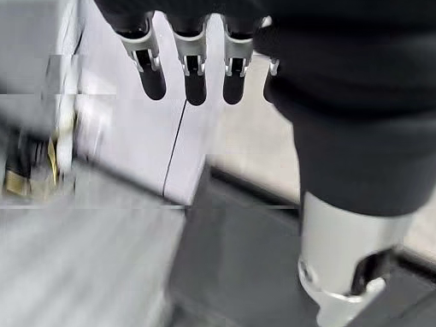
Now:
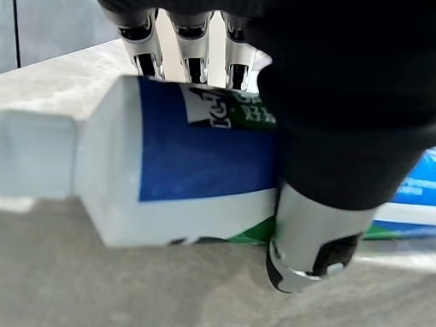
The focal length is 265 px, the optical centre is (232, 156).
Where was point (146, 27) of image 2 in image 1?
on the gripper
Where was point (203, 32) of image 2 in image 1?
on the gripper
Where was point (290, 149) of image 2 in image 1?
on the gripper
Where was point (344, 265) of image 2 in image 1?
on the gripper
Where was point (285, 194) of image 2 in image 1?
on the gripper
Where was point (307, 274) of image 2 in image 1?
on the gripper
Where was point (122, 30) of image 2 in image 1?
on the gripper
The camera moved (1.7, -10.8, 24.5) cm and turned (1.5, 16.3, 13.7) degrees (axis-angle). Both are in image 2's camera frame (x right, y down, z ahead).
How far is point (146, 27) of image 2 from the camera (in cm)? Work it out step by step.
Same point in image 1: it moves with the camera, so can't triangulate
Depth ≈ 11.4 cm
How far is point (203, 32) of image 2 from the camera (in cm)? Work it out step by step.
Same point in image 1: it moves with the camera, so can't triangulate
Depth ≈ 13.4 cm
